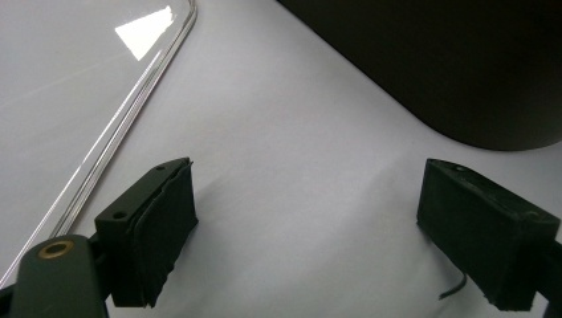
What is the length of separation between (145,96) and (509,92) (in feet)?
0.45

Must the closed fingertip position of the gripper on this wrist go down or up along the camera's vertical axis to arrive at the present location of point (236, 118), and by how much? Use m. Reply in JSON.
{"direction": "up", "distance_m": 0.025}

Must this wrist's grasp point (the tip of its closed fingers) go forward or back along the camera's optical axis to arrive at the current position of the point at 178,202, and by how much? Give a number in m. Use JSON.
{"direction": "back", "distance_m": 0.036}

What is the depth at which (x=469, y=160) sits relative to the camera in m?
0.11

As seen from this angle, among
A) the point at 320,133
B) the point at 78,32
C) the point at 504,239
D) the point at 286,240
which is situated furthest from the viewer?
the point at 78,32

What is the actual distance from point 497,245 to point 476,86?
2.15 inches

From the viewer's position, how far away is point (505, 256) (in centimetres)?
6.1

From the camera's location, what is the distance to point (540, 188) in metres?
0.11

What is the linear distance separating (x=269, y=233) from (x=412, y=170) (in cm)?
6.0

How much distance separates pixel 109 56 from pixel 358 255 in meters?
0.14

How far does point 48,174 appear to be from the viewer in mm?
111

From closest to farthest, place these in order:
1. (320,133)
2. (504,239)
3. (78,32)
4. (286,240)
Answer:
1. (504,239)
2. (286,240)
3. (320,133)
4. (78,32)

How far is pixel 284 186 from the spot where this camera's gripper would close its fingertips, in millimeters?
10

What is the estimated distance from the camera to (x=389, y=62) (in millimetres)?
116

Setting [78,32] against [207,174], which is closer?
[207,174]

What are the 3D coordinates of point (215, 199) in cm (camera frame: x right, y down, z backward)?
(-2.4, 1.5, -10.6)

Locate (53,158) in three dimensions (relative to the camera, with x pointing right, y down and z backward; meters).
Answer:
(-0.091, 0.000, -0.114)

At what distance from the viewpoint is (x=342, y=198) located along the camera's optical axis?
0.11m

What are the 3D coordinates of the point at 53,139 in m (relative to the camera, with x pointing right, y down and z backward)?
(-0.094, -0.008, -0.118)

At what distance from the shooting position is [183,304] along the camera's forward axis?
0.09 meters

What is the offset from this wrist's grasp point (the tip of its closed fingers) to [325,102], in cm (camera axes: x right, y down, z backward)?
(1.0, -3.2, -1.3)

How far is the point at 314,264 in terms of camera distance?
95 mm

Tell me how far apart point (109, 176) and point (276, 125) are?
0.07m

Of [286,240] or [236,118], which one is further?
[236,118]

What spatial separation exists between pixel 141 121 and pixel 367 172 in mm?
96

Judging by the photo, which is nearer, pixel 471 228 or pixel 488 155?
pixel 471 228

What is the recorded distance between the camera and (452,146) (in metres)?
0.12
